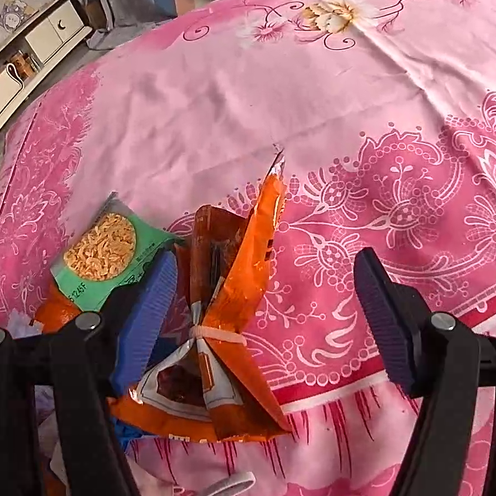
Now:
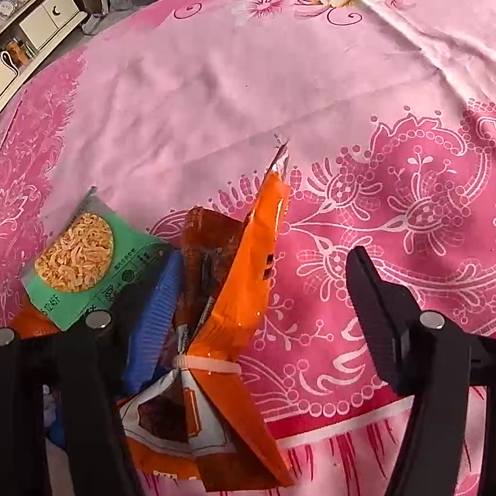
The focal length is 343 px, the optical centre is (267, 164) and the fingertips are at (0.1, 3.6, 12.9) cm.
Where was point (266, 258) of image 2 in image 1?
[267, 242]
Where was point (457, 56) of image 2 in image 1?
[439, 77]
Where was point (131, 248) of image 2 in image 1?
[151, 242]
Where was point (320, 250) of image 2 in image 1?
[315, 245]
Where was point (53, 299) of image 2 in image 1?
[80, 287]
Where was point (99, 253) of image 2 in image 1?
[123, 246]
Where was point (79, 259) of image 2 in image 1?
[105, 252]
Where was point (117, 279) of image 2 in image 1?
[139, 269]
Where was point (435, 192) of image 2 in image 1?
[413, 196]
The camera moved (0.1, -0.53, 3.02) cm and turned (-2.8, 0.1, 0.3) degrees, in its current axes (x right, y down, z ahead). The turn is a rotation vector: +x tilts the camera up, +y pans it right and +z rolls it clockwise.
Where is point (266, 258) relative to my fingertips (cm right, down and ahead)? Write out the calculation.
Same point in image 1: (267, 242)
Lens distortion: small
Corrected for the turn = (267, 242) rotated by (2.8, -0.1, -0.3) degrees = (267, 225)
Disparity in y = 225 − 258 = -33 px
Pixels from centre = 225 − 164 = 61 px
Depth = (focal length × move down − pixels from centre × move ahead) / disparity = (343 × (-0.53) − 61 × 3.02) / (-33) = (-181.79 − 184.22) / (-33) = -366.01 / (-33) = 11.1 cm
Right of the camera = (x − centre x) × depth / focal length = (266 − 267) × 11.1 / 343 = 0.0 cm
Down from the camera = (y − centre y) × depth / focal length = (258 − 164) × 11.1 / 343 = 3.0 cm
Offset = (right, down, depth) − fingertips = (0.0, 3.0, 11.1) − (0.1, 3.6, 12.9) = (-0.1, -0.6, -1.8) cm
Is that point where the fingertips would close? yes
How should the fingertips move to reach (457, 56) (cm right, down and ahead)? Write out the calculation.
Same point in image 1: (439, 77)
Lens distortion: too large to triangulate
Estimated depth ≈ 19.9 cm
Right of the camera ≈ 12.9 cm
Down from the camera ≈ -7.4 cm
Offset = (right, down, depth) − fingertips = (12.9, -7.4, 19.9) − (0.1, 3.6, 12.9) = (12.8, -11.0, 7.0) cm
Is that point where the fingertips would close? no
